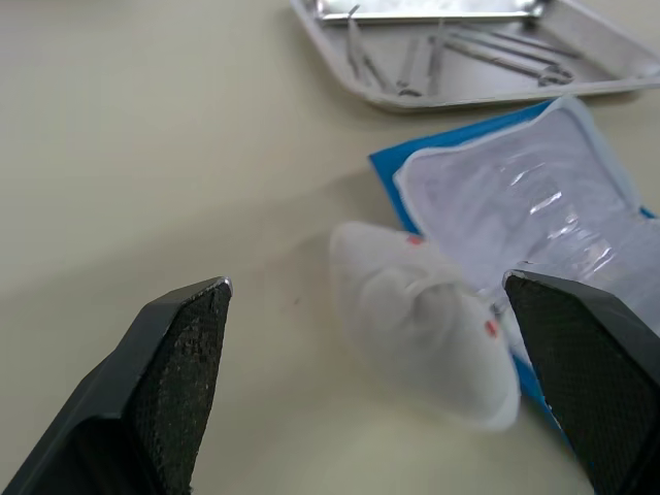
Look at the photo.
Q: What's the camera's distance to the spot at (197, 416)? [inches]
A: About 3.0 in from the camera.
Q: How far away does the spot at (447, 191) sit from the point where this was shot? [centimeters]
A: Estimated at 18.3 cm.
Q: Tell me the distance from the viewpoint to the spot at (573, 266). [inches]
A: The depth is 7.3 in.
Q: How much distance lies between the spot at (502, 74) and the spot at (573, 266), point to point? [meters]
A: Roughly 0.219 m in a straight line.
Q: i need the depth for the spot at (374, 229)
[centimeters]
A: About 15.4 cm from the camera.
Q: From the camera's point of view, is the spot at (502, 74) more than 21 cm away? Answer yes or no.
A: yes
